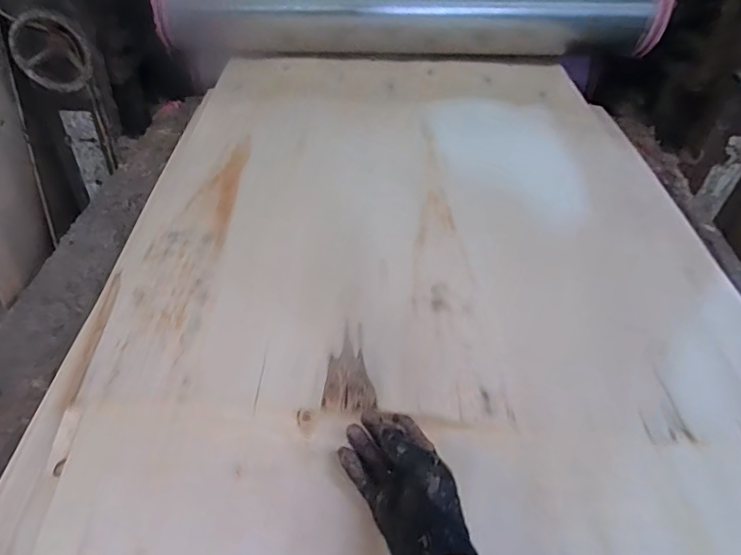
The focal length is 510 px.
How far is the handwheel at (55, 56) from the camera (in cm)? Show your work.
Edges: (51, 9), (51, 91)
Real span ~ 16.7 cm
Span in pixels = 91 - 9 = 82 px
Distance from the camera = focal length * real span / span in pixels = 510 * 16.7 / 82 = 103.9 cm
